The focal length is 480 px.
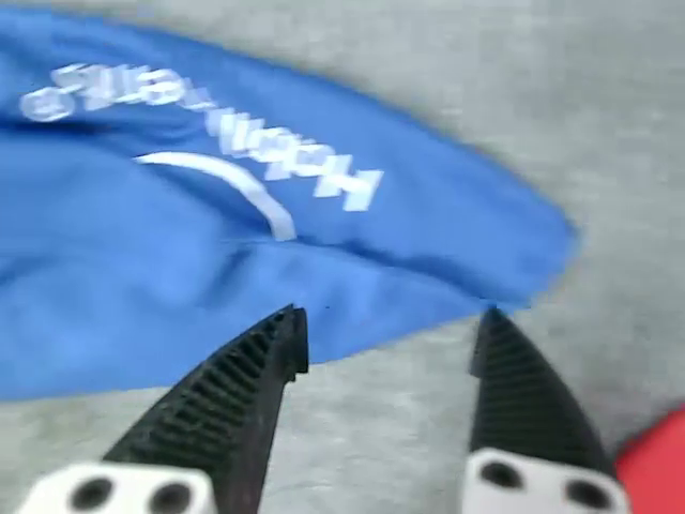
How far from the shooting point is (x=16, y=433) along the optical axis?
27.5 centimetres

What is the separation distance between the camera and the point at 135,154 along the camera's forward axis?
21.6cm

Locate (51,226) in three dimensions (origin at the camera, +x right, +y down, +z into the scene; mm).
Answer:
(-133, -11, 228)

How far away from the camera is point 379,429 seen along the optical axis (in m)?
0.253

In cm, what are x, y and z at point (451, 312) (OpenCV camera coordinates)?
(5.5, 2.9, 23.2)

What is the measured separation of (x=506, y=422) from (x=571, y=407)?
0.013 meters

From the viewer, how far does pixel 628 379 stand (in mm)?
242

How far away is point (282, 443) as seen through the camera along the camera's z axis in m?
0.263

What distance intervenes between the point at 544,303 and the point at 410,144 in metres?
0.099

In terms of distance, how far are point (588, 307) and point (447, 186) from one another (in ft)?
0.295

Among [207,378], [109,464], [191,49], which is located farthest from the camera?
[191,49]

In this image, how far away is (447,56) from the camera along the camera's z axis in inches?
7.68

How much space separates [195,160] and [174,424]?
0.488 feet

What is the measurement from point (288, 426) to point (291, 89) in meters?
0.170

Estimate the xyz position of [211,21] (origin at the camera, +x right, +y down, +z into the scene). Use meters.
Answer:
(-0.050, -0.091, 0.195)

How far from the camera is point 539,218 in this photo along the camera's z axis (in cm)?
21.5

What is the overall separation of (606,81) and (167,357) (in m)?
0.237

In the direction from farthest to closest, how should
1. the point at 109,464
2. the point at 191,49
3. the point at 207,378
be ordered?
the point at 191,49
the point at 207,378
the point at 109,464

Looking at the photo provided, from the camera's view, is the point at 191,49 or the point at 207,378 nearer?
the point at 207,378

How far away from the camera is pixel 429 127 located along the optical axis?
204 millimetres

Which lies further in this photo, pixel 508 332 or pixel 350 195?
pixel 350 195

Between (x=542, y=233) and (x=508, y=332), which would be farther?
(x=542, y=233)

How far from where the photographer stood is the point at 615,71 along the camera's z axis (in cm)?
19.5
